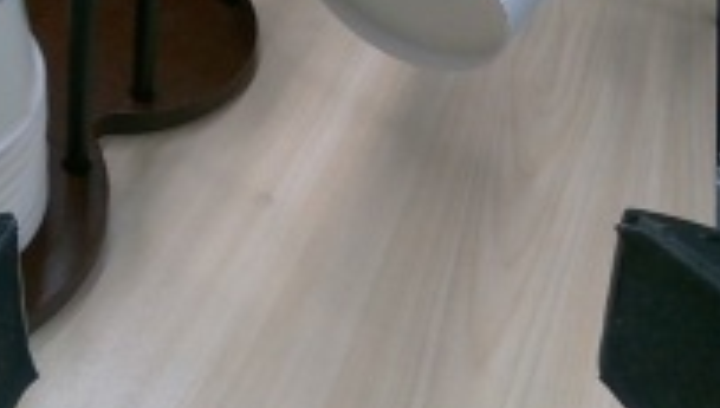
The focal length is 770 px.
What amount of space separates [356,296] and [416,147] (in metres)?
0.072

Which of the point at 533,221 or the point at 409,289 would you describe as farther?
the point at 533,221

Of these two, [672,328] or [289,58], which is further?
[289,58]

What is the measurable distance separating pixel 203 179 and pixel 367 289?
0.063 metres

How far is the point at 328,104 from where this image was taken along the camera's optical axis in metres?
0.284

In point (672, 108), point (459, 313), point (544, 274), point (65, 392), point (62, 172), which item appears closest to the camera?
point (65, 392)

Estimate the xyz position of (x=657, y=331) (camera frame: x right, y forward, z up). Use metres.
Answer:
(0.033, 0.091, -0.014)

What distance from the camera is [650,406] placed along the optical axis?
0.306 feet

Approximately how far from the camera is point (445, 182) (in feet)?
0.907

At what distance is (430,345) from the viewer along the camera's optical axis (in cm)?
23.1

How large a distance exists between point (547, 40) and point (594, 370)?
161 mm

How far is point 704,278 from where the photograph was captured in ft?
0.274

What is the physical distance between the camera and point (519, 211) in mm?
278

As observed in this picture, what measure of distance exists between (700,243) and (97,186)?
0.171 meters

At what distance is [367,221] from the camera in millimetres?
254

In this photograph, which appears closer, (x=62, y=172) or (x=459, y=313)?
(x=62, y=172)

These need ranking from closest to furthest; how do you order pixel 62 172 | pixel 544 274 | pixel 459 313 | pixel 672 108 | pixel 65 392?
1. pixel 65 392
2. pixel 62 172
3. pixel 459 313
4. pixel 544 274
5. pixel 672 108

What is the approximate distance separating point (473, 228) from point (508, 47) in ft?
0.347

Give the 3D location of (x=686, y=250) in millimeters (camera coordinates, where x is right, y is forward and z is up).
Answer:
(34, 88, -5)

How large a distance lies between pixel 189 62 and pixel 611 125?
17.0cm

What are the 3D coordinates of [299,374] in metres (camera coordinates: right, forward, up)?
(-0.017, 0.212, -0.047)

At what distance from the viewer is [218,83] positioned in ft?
0.852

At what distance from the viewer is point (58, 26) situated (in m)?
0.255
